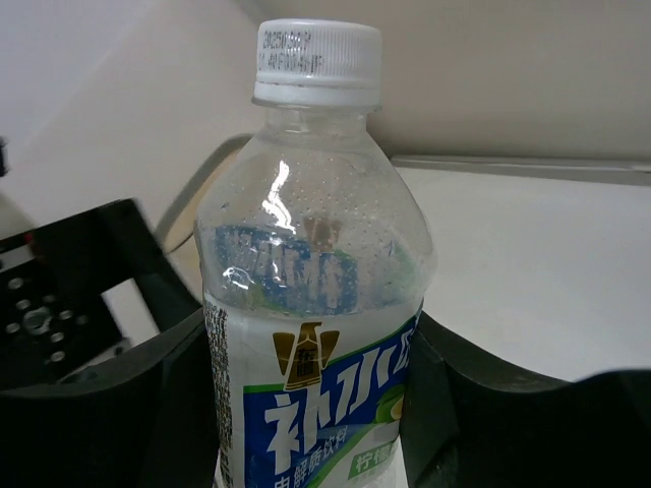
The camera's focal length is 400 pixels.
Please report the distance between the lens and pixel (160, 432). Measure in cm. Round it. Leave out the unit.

8

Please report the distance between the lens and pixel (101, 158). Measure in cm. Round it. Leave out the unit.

71

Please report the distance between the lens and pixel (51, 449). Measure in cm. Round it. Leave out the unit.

5

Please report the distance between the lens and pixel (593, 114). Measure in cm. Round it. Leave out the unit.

51

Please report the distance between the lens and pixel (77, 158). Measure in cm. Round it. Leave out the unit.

70

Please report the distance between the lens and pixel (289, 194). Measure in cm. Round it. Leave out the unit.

9

